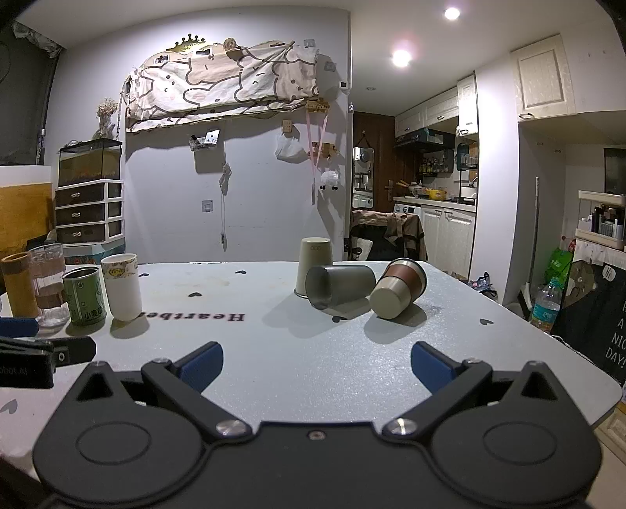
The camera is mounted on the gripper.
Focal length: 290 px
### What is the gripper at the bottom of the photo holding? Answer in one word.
Nothing

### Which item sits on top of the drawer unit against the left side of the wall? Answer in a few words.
A glass tank

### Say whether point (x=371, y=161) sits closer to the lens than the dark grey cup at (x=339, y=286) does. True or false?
False

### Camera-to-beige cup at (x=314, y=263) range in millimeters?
523

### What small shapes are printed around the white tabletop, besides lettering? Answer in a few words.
Small dark hearts

